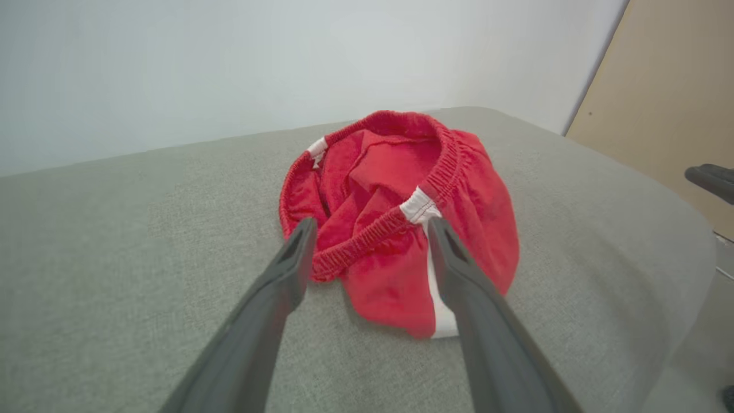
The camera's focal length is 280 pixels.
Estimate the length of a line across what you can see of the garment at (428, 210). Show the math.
Actual size ≈ 14.7 cm
Edges: (317, 282), (494, 168)
Size in pixels = √((494 - 317)² + (282 - 168)²) = 211 px
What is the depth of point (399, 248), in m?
0.179
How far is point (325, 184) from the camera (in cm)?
23.9
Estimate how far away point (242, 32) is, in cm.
46.8
